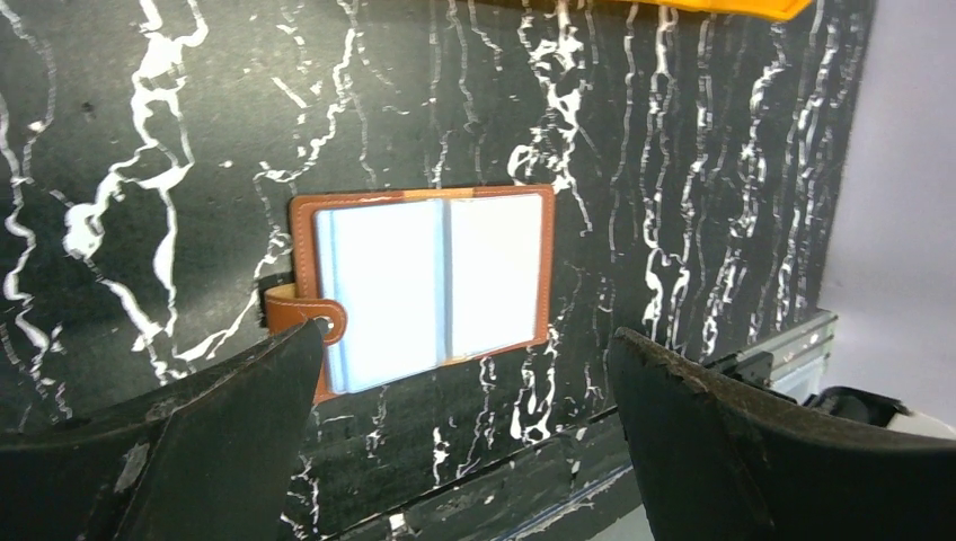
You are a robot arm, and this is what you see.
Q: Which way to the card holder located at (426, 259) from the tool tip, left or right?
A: Left.
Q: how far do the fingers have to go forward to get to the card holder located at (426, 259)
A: 92 millimeters.
